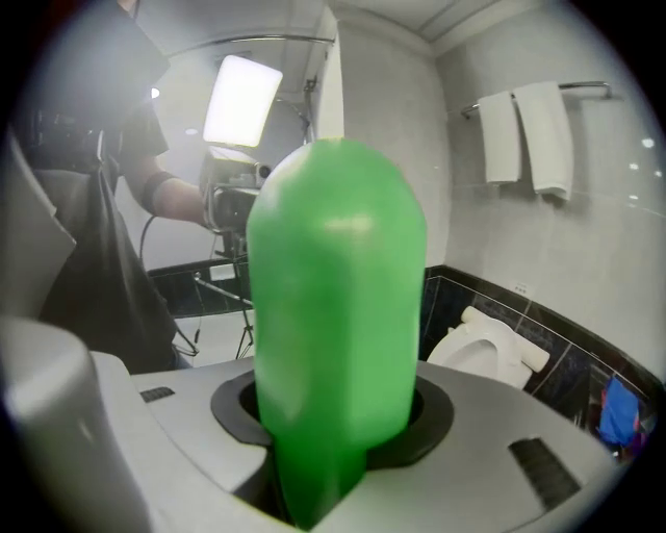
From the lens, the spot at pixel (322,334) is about 4.9 cm away.
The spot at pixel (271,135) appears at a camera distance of 75.0 cm.
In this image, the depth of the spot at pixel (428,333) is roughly 87.8 cm.
